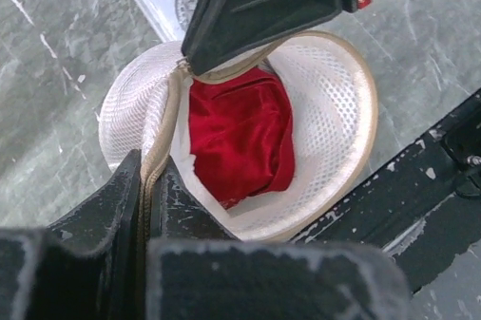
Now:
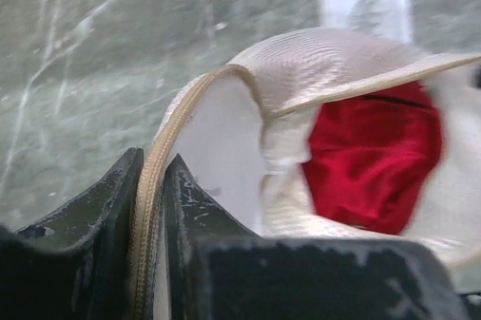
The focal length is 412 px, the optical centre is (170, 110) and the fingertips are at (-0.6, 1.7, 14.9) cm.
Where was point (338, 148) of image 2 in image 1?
[218, 134]
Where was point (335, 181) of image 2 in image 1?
[229, 162]
